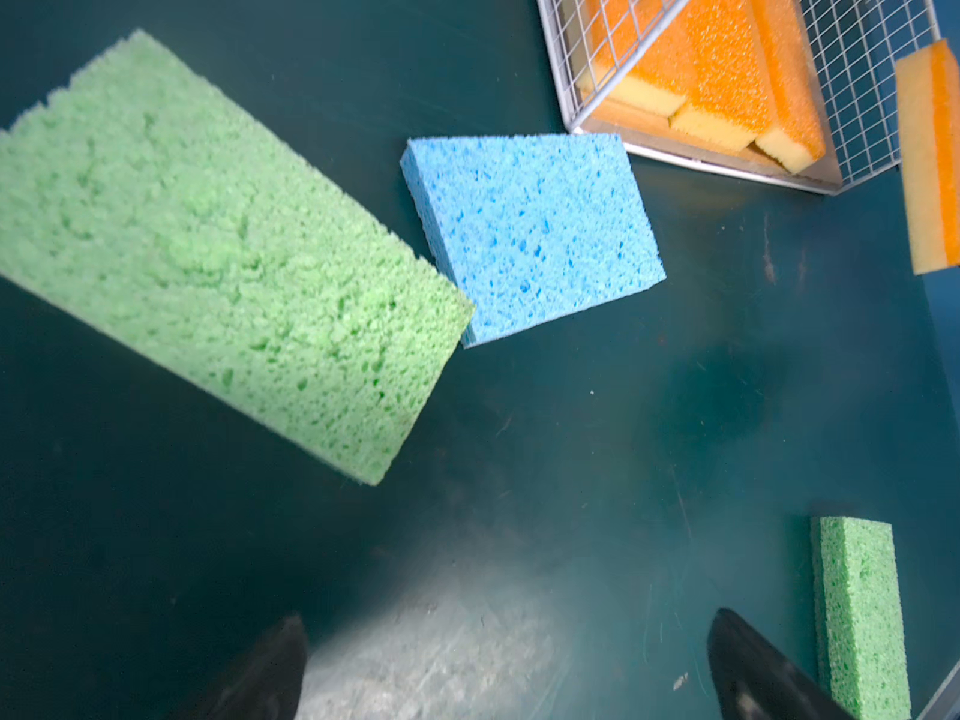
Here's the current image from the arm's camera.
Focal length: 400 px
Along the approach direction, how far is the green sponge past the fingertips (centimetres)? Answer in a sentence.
The remaining forward travel before the fingers are even with the green sponge is 5.2 cm.
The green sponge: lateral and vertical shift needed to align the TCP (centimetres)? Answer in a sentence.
The end effector points straight at the green sponge after shifting 8.1 cm left and 7.1 cm up.
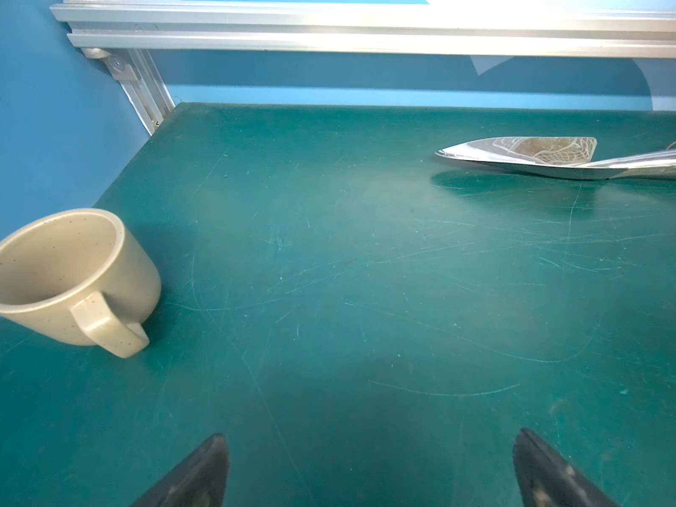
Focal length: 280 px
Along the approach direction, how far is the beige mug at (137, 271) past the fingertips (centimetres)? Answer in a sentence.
The remaining forward travel before the fingers are even with the beige mug is 8.7 cm.
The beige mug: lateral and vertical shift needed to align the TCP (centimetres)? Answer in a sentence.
The end effector points straight at the beige mug after shifting 13.1 cm left and 1.7 cm up.
